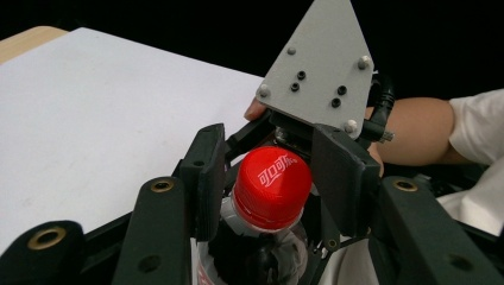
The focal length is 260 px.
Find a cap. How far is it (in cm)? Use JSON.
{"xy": [272, 183], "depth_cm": 10.7}
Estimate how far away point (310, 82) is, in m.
0.14
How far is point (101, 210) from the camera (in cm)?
29.0
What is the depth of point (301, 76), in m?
0.14
